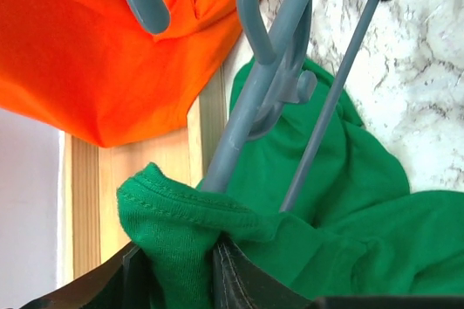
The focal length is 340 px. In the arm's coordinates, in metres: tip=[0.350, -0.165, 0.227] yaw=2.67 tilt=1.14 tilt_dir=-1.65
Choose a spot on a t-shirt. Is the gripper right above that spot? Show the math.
T-shirt: at (357, 235)
Spot straight below the gripper: (330, 240)
Gap right in the picture: about 0.027 m
Gap up in the picture: about 0.004 m
Picture right, in the arm's axes = (cos(yaw), sin(yaw)) = (cos(2.67), sin(2.67)) = (-0.891, 0.454)
Picture up, in the arm's axes = (-sin(yaw), cos(yaw)) = (-0.454, -0.891)
Move = gap right * picture right + gap up * picture up = 0.027 * (-0.891, 0.454) + 0.004 * (-0.454, -0.891) = (-0.026, 0.009) m
New position = tip + move = (0.350, -0.165) + (-0.026, 0.009) = (0.324, -0.156) m
Distance to move = sqrt((-0.026)^2 + 0.009^2) = 0.028 m
Lined up (within 0.02 m)? 0.028 >= 0.02, so no
